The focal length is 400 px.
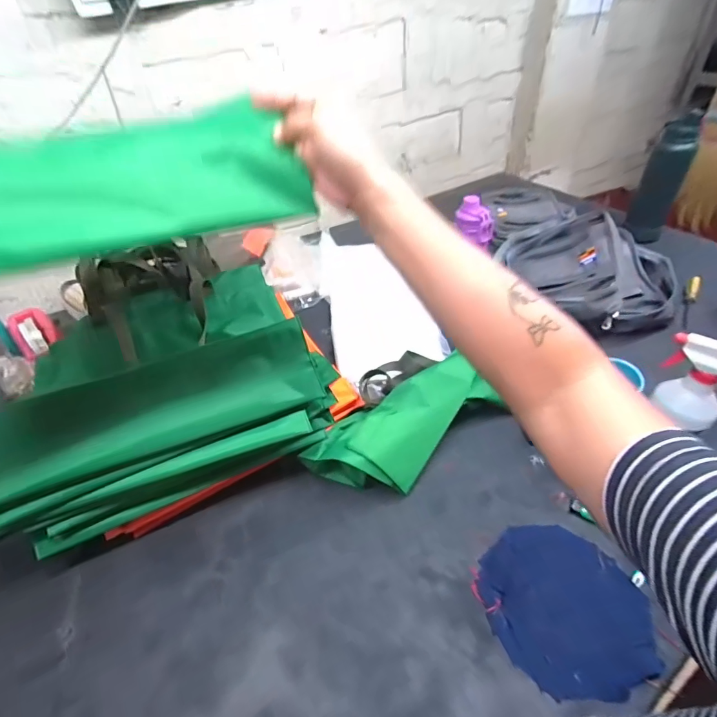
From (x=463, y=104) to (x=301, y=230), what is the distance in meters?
0.727

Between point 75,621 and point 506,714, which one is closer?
point 506,714

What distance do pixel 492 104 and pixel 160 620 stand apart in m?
1.627

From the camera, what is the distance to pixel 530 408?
28.5 cm

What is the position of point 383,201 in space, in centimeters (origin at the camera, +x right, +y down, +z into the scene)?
(1.9, -12.0, 30.2)

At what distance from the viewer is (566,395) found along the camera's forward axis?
0.265m

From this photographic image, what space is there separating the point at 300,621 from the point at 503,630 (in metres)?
0.237

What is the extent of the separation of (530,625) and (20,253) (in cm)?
59.3

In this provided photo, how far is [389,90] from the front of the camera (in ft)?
3.758

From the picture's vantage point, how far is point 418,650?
44.2 centimetres

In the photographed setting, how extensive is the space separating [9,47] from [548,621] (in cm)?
130.4

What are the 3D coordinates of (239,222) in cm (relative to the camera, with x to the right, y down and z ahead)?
(-9.9, -11.3, 32.9)

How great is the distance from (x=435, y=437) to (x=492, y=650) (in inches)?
10.12

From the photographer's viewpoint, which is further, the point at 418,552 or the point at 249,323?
the point at 249,323

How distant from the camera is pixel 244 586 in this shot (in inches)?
20.37

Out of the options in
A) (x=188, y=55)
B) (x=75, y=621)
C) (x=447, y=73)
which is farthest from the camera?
(x=447, y=73)

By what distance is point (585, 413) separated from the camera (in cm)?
25.8

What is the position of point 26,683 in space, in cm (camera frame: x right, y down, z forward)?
(-37.3, 36.5, 44.9)

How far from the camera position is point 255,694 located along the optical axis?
0.427 metres

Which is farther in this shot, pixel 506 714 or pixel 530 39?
pixel 530 39

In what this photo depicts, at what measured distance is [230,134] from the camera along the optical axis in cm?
31.8

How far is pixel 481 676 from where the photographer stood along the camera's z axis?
0.419m

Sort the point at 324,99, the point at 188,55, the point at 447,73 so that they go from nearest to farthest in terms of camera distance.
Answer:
the point at 188,55 < the point at 324,99 < the point at 447,73
